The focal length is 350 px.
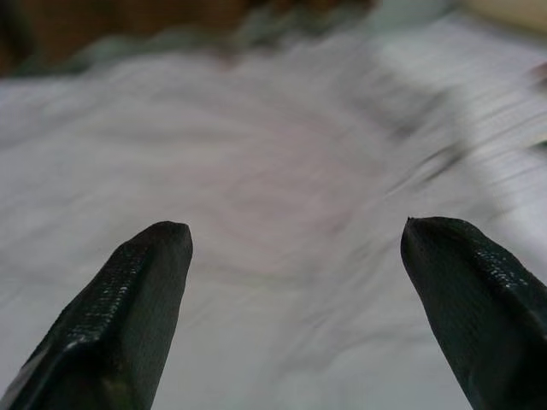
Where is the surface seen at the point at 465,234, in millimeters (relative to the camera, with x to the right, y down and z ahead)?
(44, 7, 79)

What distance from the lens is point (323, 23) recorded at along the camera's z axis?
0.961 meters

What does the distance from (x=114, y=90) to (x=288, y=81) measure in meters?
0.404

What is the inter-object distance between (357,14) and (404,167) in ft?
2.292

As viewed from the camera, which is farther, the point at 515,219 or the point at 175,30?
the point at 175,30

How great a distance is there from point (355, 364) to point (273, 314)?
4.56 inches

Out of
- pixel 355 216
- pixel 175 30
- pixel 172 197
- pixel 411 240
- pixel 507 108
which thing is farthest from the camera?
pixel 175 30

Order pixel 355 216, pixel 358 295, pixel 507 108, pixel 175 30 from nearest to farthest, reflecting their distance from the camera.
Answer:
pixel 358 295, pixel 355 216, pixel 507 108, pixel 175 30

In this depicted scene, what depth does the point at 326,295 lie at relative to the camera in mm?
373

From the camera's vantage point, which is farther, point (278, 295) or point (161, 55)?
point (161, 55)

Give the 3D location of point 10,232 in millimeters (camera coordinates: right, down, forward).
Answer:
(-364, 39, 469)

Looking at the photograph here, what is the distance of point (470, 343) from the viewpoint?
0.071 m

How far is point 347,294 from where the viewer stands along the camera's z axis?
0.356 metres

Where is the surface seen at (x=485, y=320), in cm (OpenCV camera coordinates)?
(4.1, 2.2, 6.6)

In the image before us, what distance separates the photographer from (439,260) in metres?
0.083

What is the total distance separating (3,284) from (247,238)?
296mm

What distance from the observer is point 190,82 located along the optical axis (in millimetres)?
812

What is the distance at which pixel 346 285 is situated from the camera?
1.202 ft

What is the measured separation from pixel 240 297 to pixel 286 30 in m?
0.816

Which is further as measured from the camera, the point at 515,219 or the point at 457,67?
the point at 457,67

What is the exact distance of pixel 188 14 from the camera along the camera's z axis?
2.756 ft

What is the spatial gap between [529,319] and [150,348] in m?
0.071

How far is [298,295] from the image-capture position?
396mm
